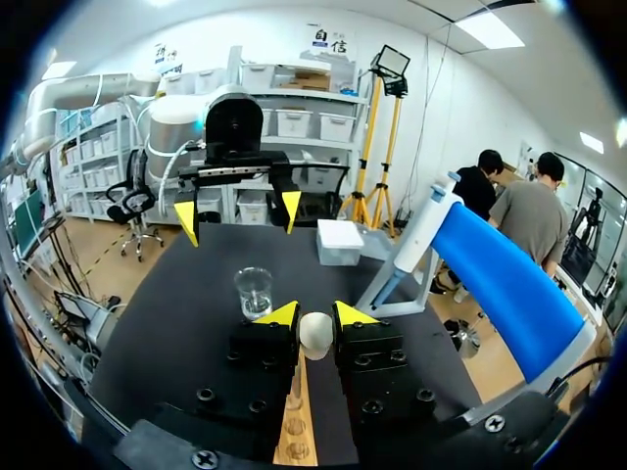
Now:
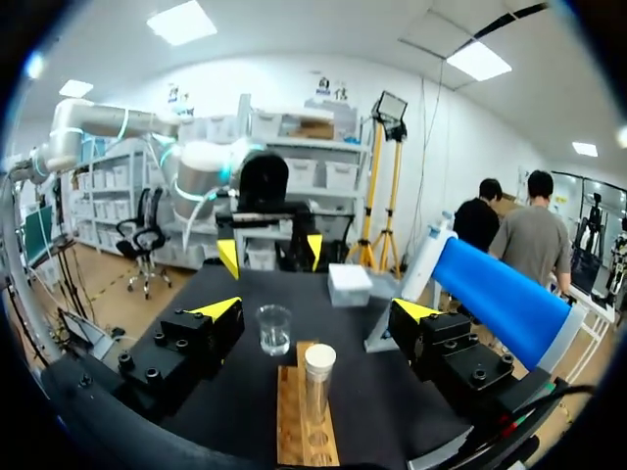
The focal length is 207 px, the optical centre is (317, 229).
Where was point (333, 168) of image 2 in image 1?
[328, 120]
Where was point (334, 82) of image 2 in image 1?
[332, 35]
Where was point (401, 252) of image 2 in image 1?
[395, 207]
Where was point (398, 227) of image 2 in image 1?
[393, 182]
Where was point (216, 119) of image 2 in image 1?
[204, 74]
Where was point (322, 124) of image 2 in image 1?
[318, 75]
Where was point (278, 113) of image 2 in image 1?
[271, 64]
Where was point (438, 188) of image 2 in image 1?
[437, 148]
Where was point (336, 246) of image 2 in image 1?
[329, 198]
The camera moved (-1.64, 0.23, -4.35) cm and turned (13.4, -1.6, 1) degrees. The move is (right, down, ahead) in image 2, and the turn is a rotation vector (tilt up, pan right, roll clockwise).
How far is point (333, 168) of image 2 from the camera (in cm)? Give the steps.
In image 1: (328, 120)
Lens distortion: too large to triangulate
Depth by eye ≈ 171.1 cm
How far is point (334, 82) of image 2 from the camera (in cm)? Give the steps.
In image 1: (332, 35)
Lens distortion: too large to triangulate
Depth by eye ≈ 194.9 cm
